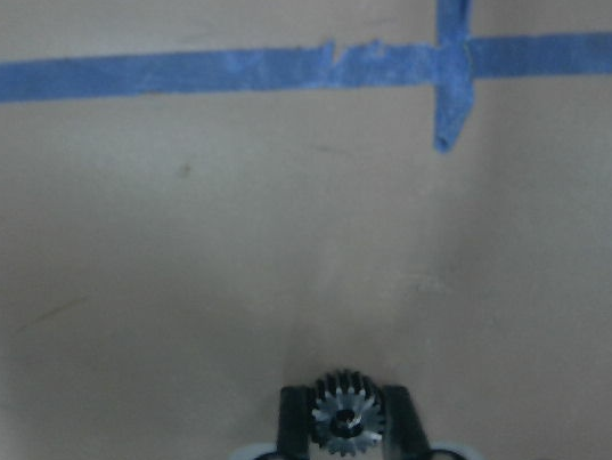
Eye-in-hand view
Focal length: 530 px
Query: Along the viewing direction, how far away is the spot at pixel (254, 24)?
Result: It's roughly 5.1 inches from the lens.
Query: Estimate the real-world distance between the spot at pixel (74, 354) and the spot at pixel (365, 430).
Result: Approximately 3.4 inches.
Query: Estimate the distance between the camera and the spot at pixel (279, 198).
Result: Estimated at 5.6 inches.
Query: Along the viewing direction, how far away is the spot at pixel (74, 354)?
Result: The camera is 6.0 inches from the spot at pixel (74, 354).
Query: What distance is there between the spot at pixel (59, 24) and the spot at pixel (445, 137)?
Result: approx 4.0 inches
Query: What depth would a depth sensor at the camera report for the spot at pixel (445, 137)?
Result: Approximately 5.4 inches.
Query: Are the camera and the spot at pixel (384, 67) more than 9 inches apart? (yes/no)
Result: no
